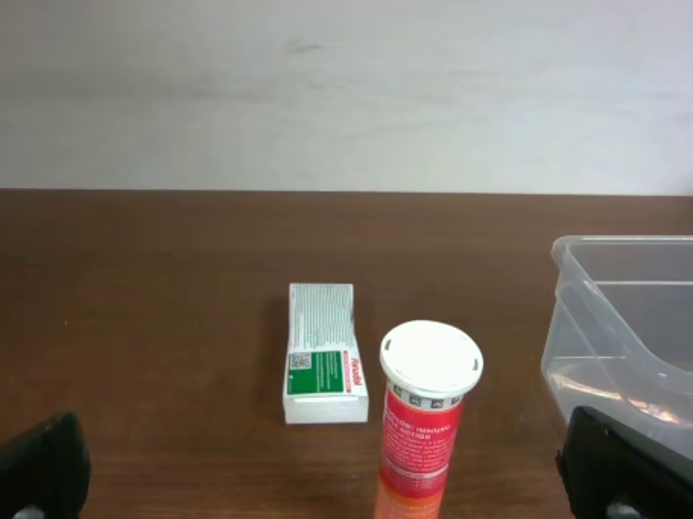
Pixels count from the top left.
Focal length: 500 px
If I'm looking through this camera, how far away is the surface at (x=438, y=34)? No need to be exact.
The distance between the lens and the surface at (x=438, y=34) is 538 mm.
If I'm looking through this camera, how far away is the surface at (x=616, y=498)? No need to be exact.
The distance between the lens and the surface at (x=616, y=498) is 81 mm.
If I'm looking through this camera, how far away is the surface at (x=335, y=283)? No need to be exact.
The distance between the lens and the surface at (x=335, y=283) is 447 mm.
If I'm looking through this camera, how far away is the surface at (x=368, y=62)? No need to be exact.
The distance between the lens and the surface at (x=368, y=62) is 551 mm.
